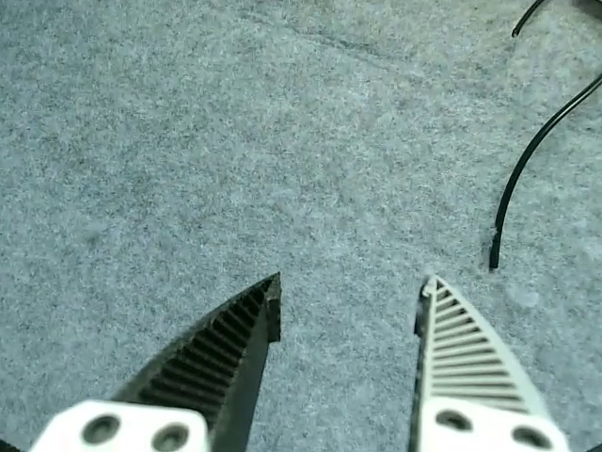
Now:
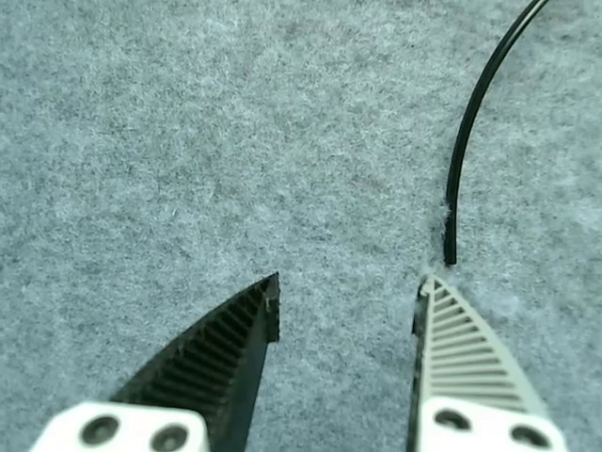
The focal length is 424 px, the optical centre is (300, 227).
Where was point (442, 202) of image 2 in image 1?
[492, 226]
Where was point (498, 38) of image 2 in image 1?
[542, 124]
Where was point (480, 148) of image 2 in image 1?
[522, 194]
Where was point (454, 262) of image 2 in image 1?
[496, 267]
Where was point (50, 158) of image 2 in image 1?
[235, 166]
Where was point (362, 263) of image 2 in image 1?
[432, 260]
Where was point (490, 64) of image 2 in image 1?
[535, 140]
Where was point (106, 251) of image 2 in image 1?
[262, 229]
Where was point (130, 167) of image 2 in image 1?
[285, 177]
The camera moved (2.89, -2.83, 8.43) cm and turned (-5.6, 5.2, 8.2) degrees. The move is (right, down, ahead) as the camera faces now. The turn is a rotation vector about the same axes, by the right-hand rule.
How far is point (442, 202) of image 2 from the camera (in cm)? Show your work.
Match in image 1: (492, 226)
Lens distortion: small
Without the rotation = (492, 226) rotated by (5.6, -5.2, -8.2) degrees = (444, 161)
Parallax in y = 161 − 202 = -41 px
Pixels from centre = 161 − 227 = -66 px
Depth = (focal length × move down − pixels from centre × move ahead) / parallax = (424 × (-2.83) − (-66) × 8.43) / (-41) = (-1199.92 − (-556.38)) / (-41) = -643.54 / (-41) = 15.7 cm
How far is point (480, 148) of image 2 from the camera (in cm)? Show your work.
Match in image 1: (522, 194)
Lens distortion: small
Without the rotation = (522, 194) rotated by (5.6, -5.2, -8.2) degrees = (469, 126)
Parallax in y = 126 − 148 = -22 px
Pixels from centre = 126 − 227 = -101 px
Depth = (focal length × move down − pixels from centre × move ahead) / parallax = (424 × (-2.83) − (-101) × 8.43) / (-22) = (-1199.92 − (-851.43)) / (-22) = -348.49 / (-22) = 15.8 cm
